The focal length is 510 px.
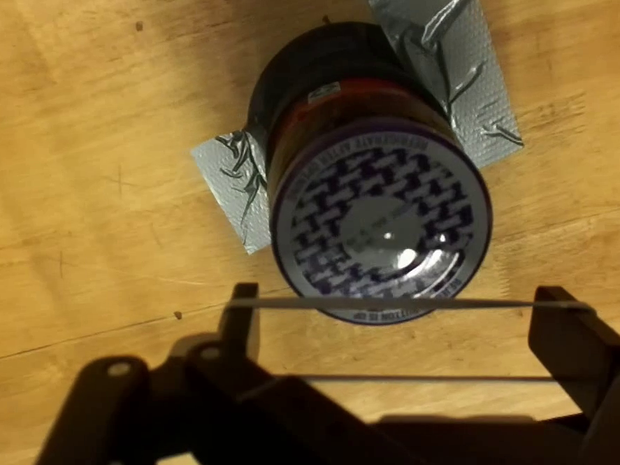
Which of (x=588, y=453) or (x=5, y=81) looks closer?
(x=588, y=453)

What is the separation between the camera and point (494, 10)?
0.249m

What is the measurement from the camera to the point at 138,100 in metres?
0.265

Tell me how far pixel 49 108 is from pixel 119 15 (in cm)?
6.2

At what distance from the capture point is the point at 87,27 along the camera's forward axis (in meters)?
0.250

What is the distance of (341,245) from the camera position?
162mm

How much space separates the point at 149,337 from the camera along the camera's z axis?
1.072 ft

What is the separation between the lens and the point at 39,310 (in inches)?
12.53

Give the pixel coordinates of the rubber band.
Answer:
(494,303)

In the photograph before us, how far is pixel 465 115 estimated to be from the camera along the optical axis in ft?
0.879

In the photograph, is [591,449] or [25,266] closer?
[591,449]

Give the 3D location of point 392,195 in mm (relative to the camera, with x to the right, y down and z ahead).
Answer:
(25, -11, 154)

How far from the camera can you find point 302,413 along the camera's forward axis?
88 mm

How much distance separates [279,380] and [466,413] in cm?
30.0

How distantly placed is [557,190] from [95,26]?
0.258 metres

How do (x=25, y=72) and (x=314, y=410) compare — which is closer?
(x=314, y=410)

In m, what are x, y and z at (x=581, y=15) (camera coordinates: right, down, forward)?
(0.131, -0.105, 0.251)

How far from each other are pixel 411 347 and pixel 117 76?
237mm

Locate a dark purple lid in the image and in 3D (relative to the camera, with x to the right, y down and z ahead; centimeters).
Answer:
(378, 220), at (2.1, -0.4, 15.8)
